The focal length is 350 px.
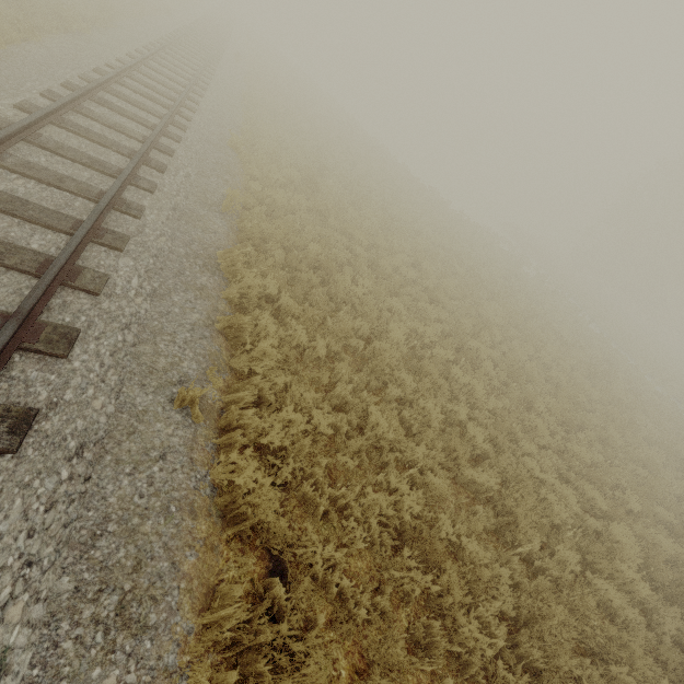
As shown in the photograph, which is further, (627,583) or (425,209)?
(425,209)

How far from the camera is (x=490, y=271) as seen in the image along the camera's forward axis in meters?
19.6

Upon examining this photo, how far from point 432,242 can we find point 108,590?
17.7 m

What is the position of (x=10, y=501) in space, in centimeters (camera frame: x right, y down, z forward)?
(-254, 122, 267)

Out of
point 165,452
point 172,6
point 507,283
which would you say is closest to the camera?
point 165,452

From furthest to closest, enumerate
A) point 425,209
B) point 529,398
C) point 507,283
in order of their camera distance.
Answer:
1. point 425,209
2. point 507,283
3. point 529,398

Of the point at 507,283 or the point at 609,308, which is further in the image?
the point at 609,308

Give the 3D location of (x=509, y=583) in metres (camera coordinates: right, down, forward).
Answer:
(2.47, 3.57, 5.18)

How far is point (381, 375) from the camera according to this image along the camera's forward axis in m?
7.09

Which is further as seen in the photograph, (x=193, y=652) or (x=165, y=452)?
(x=165, y=452)

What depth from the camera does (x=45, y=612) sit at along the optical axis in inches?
97.6

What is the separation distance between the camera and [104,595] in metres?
2.69

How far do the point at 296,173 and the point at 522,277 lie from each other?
692 inches

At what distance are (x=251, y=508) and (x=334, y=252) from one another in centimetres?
797

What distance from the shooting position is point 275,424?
4.70 metres

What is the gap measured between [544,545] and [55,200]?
33.2 ft

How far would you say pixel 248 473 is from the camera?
387cm

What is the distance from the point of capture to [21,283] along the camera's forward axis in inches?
156

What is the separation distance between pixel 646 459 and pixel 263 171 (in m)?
15.5

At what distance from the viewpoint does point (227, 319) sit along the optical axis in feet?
17.7

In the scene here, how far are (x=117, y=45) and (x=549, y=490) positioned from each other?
18.9m
